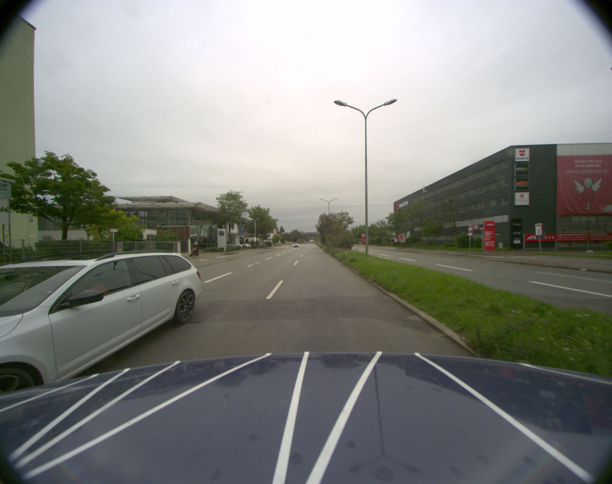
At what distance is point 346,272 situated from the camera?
10.3 meters

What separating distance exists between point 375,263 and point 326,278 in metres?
3.18

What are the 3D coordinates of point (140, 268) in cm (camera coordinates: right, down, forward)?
(-274, 39, 352)

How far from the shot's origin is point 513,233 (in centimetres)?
2500

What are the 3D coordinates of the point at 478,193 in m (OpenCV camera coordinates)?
(24.08, -7.18, 30.28)

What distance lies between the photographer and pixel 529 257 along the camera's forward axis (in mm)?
15871

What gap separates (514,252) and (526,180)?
39.3 feet

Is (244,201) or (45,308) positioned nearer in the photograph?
(45,308)

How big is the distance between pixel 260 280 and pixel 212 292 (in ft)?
7.98

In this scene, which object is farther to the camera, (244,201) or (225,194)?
(244,201)

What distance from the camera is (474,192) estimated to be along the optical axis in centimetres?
3093

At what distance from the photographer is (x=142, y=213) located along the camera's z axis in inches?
1453

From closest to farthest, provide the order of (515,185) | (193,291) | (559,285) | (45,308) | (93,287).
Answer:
(93,287), (45,308), (193,291), (559,285), (515,185)

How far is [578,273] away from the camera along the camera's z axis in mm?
9861

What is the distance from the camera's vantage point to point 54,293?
3.25 m

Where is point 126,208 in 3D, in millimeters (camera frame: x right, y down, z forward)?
(-26786, -5270, 31906)

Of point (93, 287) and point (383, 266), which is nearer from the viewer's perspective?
point (93, 287)

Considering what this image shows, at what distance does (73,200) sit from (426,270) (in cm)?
1689

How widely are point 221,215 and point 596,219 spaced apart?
49.4 m

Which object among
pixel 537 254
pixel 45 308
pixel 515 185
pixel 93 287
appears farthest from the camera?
pixel 515 185

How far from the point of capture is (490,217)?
2853 cm

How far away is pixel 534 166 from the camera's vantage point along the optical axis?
25105mm

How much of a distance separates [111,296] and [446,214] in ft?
145
